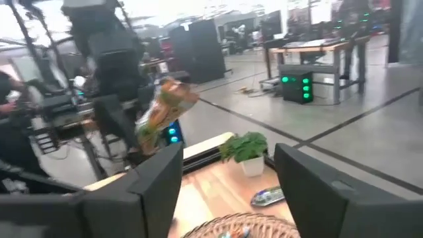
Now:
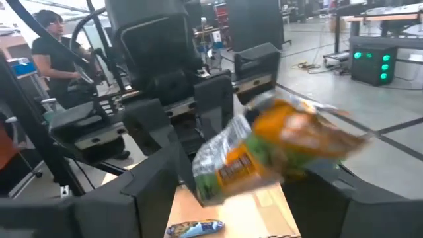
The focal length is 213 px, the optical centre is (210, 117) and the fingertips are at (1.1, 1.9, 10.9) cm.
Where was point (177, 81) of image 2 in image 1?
[128, 86]
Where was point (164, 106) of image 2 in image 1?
[120, 101]
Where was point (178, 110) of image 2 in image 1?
[127, 105]
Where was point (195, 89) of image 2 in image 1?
[138, 91]
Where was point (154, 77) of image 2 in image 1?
[114, 82]
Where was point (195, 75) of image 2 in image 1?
[139, 85]
